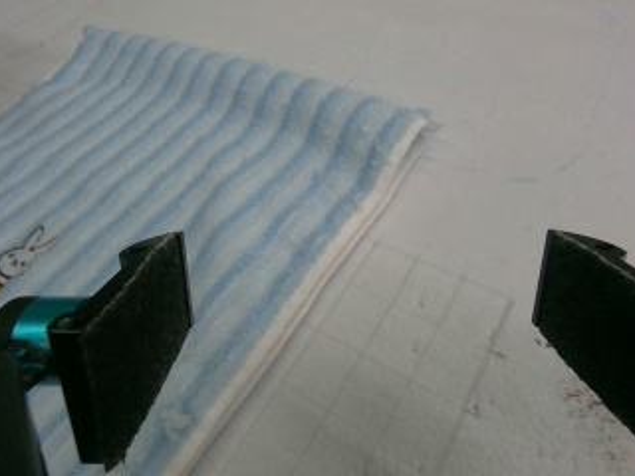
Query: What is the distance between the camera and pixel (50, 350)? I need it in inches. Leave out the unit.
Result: 2.5
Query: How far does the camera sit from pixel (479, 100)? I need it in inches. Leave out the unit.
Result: 9.4
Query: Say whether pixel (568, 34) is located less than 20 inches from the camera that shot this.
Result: Yes.
